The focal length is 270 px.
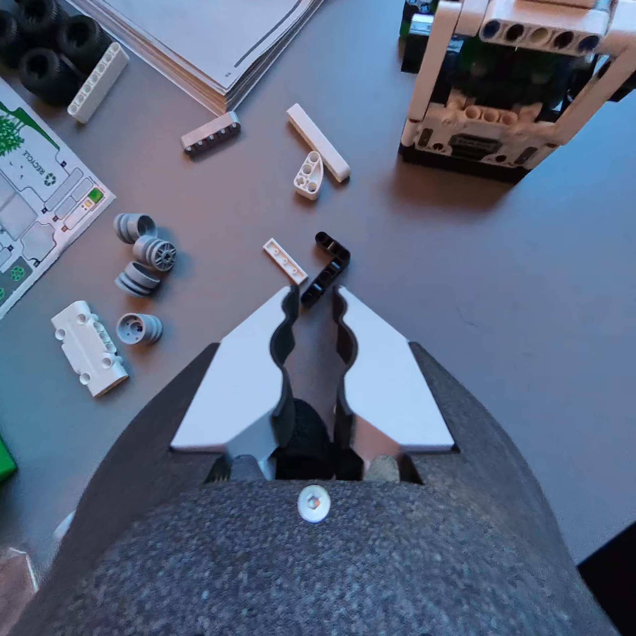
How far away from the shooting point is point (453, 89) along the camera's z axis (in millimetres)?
122

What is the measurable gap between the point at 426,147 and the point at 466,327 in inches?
3.93

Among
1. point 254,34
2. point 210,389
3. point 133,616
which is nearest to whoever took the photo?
point 133,616

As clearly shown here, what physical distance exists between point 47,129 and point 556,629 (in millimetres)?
314

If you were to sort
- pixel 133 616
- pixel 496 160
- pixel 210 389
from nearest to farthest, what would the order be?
pixel 133 616, pixel 210 389, pixel 496 160

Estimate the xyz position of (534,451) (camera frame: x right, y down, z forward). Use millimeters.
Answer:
(113, 69, 139)

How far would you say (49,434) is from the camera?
0.550ft

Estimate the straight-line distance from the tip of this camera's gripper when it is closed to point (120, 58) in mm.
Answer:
203

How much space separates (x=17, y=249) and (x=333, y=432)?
0.24m

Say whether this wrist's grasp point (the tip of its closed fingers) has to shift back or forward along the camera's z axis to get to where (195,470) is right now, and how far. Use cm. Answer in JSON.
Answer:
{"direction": "back", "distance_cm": 9.4}

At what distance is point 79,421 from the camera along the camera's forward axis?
0.17 m

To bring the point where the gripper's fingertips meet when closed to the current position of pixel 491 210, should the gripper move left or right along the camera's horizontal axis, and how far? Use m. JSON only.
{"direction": "right", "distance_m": 0.097}

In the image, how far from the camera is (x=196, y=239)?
16.6 cm

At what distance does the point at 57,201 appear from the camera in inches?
6.99

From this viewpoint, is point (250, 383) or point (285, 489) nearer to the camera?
point (285, 489)

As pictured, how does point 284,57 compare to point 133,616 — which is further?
point 284,57

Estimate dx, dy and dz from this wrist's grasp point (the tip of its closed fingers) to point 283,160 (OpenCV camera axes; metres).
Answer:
(-0.021, -0.082, 0.011)

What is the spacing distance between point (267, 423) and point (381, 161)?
157mm

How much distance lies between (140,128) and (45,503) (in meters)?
0.24

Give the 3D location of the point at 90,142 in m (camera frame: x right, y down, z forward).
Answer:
(-0.152, -0.118, 0.178)

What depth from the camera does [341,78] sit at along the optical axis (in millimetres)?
163

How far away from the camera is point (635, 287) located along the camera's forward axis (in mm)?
138

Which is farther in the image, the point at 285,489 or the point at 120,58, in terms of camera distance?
the point at 120,58

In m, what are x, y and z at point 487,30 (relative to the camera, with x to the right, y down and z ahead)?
(0.061, -0.103, 0.095)

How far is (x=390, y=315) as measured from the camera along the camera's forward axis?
15.1 cm

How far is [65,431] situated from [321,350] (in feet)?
0.55

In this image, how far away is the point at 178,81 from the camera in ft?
0.57
